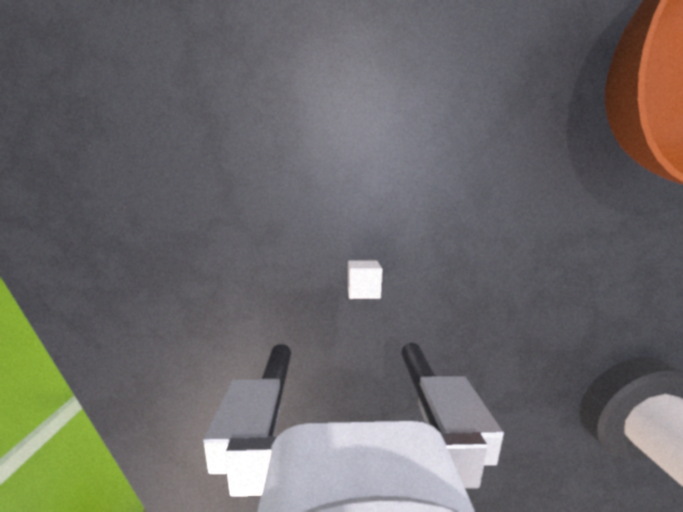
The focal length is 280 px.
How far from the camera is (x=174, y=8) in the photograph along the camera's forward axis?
0.503 feet

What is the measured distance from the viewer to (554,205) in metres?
0.193

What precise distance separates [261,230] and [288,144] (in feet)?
0.193

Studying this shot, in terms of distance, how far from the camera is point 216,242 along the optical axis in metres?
0.190

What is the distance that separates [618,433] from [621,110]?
25.0 cm

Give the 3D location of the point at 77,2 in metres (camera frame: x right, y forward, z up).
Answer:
(-0.144, 0.151, 0.138)

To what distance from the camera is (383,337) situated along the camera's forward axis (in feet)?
0.707

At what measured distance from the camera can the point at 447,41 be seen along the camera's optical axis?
0.164 m

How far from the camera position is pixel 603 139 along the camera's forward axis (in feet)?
0.600

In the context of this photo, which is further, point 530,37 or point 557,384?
point 557,384

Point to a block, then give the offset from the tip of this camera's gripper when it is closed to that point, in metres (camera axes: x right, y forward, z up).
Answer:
(364,280), offset (0.012, 0.015, 0.041)

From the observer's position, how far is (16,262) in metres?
0.187

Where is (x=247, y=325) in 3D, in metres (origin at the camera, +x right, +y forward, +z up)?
(-0.071, 0.208, -0.052)

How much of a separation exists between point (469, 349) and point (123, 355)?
0.876ft

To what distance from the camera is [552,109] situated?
176mm

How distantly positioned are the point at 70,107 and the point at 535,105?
0.927ft

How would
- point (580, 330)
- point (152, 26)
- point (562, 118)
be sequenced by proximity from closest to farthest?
point (152, 26) < point (562, 118) < point (580, 330)
